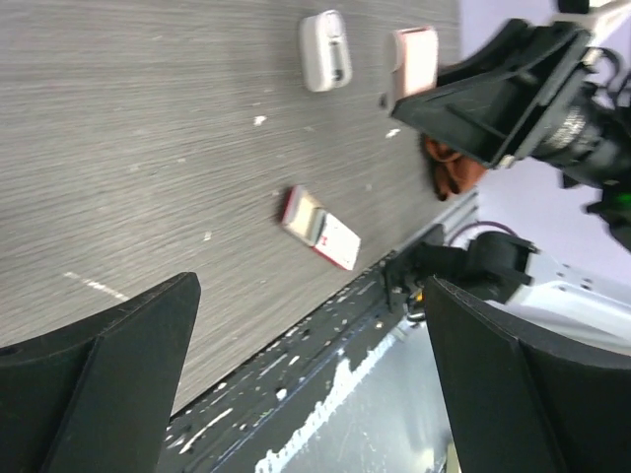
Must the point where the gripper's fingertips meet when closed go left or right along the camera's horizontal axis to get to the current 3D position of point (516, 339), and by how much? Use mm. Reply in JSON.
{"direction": "right", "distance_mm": 46}

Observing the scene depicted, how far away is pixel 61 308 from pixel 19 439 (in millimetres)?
178

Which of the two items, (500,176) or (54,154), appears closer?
(54,154)

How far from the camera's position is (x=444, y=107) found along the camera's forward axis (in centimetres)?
26.4

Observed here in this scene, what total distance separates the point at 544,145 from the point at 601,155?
0.049m

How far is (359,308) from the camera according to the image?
0.466 m

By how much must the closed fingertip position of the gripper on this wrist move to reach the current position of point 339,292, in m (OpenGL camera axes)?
(0.029, -0.044, -0.285)

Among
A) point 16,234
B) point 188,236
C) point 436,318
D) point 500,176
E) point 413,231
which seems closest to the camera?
point 436,318

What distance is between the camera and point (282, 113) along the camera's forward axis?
0.338 m

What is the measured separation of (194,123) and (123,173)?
0.063 metres

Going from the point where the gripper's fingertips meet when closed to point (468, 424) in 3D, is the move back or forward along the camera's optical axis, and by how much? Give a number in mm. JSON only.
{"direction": "back", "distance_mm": 44}

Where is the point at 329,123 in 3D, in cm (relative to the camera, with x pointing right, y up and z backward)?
(1.4, 11.6, -39.3)

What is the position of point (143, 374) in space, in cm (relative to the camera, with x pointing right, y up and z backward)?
(-4.5, -3.6, -10.1)

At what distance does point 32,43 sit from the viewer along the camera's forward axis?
7.61 inches

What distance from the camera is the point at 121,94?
230mm

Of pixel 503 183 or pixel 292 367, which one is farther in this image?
pixel 503 183

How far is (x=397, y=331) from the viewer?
21.57 inches

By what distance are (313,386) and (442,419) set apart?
1.524ft

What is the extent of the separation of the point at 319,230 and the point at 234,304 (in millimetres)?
113

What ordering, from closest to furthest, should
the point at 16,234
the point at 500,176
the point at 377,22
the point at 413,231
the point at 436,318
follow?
the point at 436,318 → the point at 16,234 → the point at 377,22 → the point at 413,231 → the point at 500,176

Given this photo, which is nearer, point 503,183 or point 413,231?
point 413,231

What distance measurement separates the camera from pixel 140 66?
0.237m

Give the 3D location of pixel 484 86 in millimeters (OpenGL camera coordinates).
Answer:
(113, 102, -257)

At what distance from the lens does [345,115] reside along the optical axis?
0.412 metres

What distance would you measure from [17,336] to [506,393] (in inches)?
8.99

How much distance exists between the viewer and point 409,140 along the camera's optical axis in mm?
539

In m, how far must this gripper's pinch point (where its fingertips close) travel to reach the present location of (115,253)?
0.147
